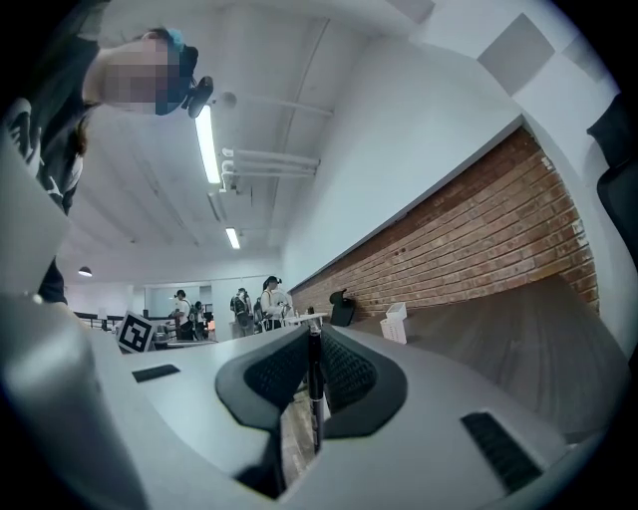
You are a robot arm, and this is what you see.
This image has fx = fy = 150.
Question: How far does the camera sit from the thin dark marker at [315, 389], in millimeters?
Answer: 94 millimeters.

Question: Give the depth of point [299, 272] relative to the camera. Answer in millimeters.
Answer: 3316 millimeters.

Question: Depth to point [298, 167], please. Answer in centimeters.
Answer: 205.2 centimeters.

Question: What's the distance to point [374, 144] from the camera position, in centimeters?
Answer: 105.0 centimeters.

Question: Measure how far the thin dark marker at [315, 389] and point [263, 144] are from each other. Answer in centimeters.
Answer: 276.2 centimeters.

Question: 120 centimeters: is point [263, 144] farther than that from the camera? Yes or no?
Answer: Yes.

